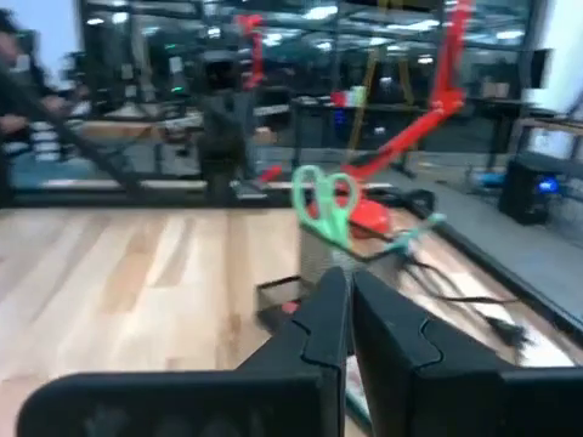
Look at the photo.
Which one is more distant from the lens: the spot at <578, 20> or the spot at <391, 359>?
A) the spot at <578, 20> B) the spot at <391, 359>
A
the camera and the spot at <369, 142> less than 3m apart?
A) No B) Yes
A
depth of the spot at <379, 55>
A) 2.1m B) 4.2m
B
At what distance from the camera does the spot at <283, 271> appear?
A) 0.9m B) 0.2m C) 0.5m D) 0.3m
C
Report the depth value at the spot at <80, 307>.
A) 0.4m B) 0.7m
A
